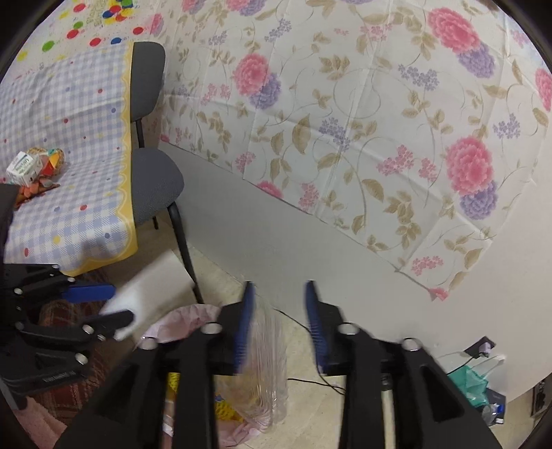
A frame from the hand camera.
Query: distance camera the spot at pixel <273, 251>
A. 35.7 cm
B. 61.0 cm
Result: B
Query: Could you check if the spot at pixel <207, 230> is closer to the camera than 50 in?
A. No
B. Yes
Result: B
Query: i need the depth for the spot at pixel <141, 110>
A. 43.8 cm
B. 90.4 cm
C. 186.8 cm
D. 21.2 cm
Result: A
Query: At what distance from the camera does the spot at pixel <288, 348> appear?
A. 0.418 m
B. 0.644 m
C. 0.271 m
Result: B
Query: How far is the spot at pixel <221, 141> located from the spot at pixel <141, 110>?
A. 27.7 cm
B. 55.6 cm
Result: A
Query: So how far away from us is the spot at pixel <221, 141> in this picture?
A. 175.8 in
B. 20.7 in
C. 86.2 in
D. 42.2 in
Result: B
